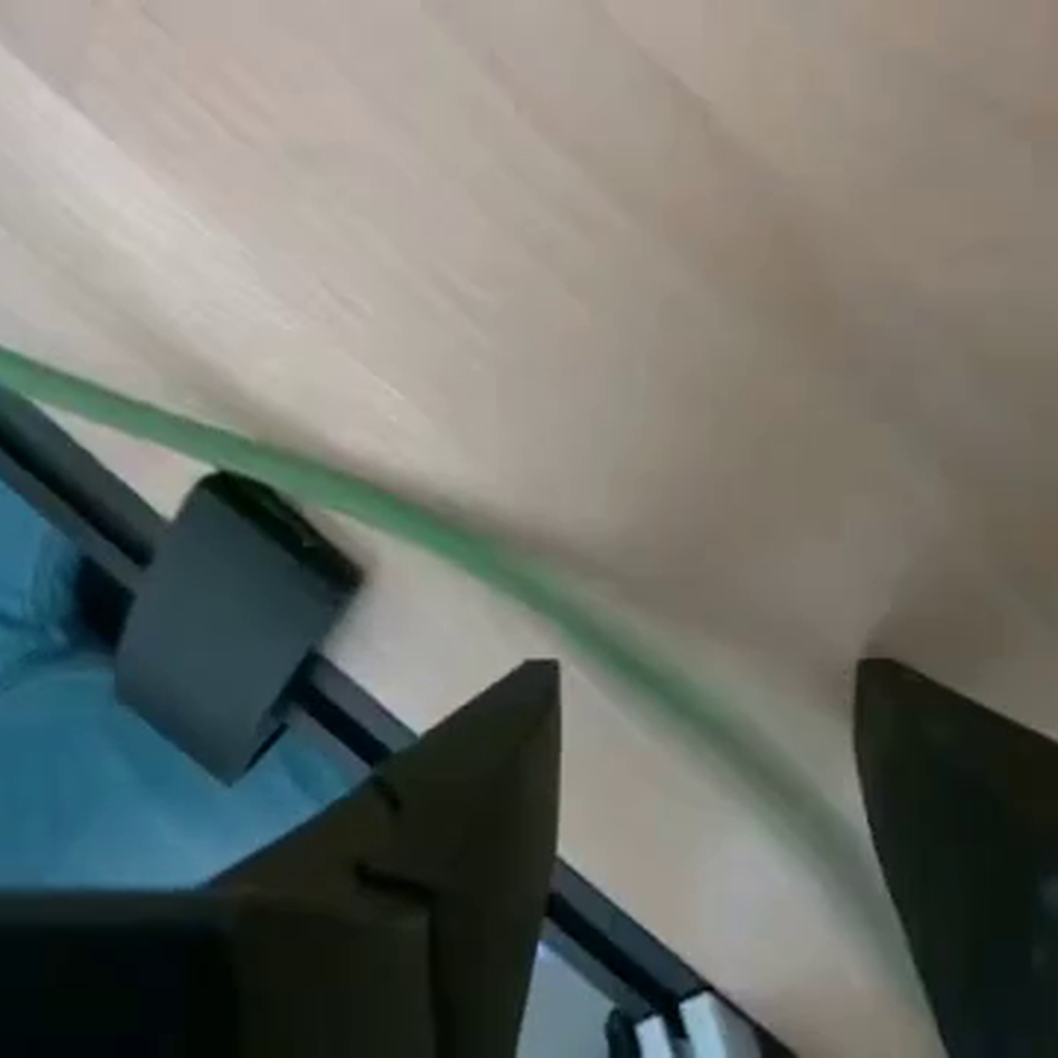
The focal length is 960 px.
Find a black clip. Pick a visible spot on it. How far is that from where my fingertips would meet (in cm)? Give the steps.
Where the fingertips would meet: pixel (703, 696), depth: about 10.9 cm
Black clip: pixel (233, 615), depth: about 12.8 cm
Ahead = object depth - fingertip depth = 12.8 - 10.9 = 1.9 cm
Right of the fingertips: about -6.1 cm
Down from the fingertips: about -0.7 cm
Total distance = sqrt(ahead^2 + right^2 + down^2) = sqrt(1.9^2 + (-6.1)^2 + (-0.7)^2) = 6.4 cm
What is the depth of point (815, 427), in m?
0.096
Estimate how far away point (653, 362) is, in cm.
9.9
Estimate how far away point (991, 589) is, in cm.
9.9
